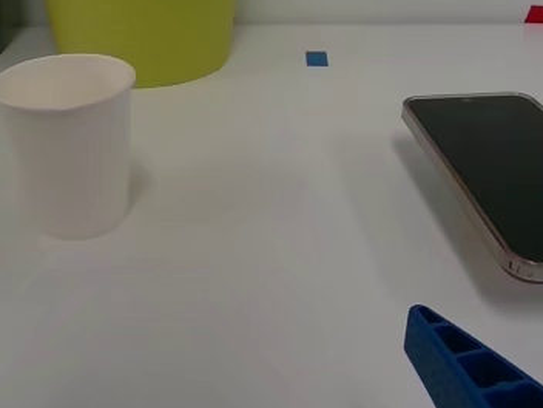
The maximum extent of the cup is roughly 10 cm.
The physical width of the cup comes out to 6 cm.
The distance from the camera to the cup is 29 cm.
